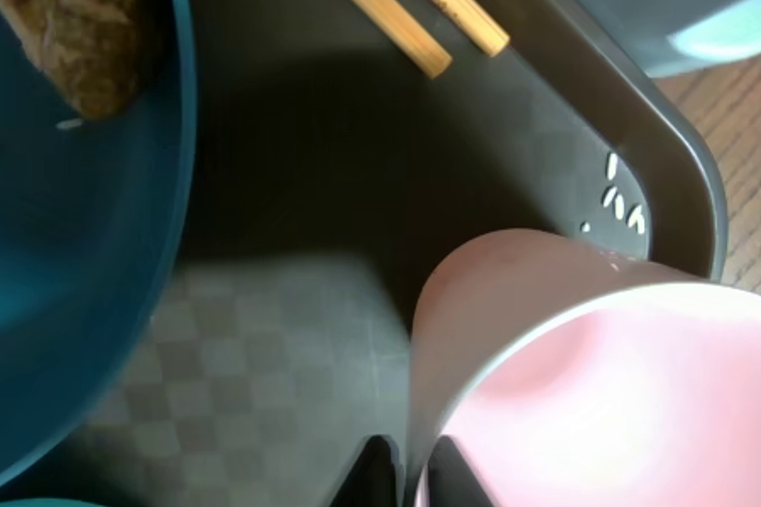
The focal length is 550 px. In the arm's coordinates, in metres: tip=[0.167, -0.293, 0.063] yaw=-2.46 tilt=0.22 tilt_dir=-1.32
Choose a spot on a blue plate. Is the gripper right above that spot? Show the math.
Blue plate: pixel (21, 242)
Where the gripper would land: (385, 324)
Gap right in the picture ≈ -0.096 m
Gap up in the picture ≈ 0.025 m
Picture right, in the arm's axes = (cos(yaw), sin(yaw)) = (cos(-2.46), sin(-2.46)) = (-0.777, -0.630)
Picture up, in the arm's axes = (-sin(yaw), cos(yaw)) = (0.630, -0.777)
Move = gap right × picture right + gap up × picture up = -0.096 × (-0.777, -0.630) + 0.025 × (0.630, -0.777) = (0.090, 0.041) m
Goal = tip + move = (0.167, -0.293) + (0.090, 0.041) = (0.257, -0.252) m
Length of the move = √(0.090² + 0.041²) = 0.099 m
Lined up (within 0.02 m)? 0.099 ≥ 0.02, so no
